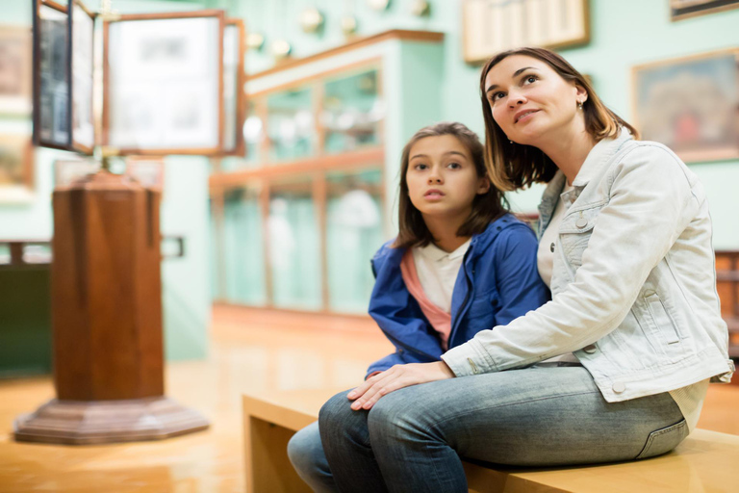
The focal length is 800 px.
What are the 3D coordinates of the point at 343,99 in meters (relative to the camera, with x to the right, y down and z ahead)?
(-0.26, -1.45, 7.88)

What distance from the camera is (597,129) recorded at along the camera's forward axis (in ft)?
5.12

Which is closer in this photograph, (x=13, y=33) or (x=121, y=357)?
(x=121, y=357)

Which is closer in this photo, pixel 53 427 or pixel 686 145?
pixel 53 427

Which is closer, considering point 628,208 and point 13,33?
point 628,208

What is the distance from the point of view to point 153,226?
3410 mm

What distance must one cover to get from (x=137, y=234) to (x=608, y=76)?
398cm

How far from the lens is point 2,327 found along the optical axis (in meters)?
5.27

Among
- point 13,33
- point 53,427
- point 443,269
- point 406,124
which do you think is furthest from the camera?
point 406,124

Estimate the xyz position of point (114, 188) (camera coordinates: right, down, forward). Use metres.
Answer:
(-1.07, -0.24, 3.33)

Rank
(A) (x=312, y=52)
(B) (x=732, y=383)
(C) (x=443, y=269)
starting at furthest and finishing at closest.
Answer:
(A) (x=312, y=52)
(B) (x=732, y=383)
(C) (x=443, y=269)

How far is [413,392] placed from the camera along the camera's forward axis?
4.54ft

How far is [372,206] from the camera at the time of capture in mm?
7633

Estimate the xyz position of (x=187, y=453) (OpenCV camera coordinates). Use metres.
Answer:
(-0.69, 0.78, 3.01)

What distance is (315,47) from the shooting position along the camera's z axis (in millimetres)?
8625

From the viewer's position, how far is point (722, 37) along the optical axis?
5203mm

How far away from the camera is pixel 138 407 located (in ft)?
10.9

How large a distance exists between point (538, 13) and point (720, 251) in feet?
8.27

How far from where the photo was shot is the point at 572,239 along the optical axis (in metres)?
1.53

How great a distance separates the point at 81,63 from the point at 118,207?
604mm

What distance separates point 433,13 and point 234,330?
3757 millimetres

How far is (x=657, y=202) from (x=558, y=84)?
1.08 feet

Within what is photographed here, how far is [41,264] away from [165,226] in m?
1.08
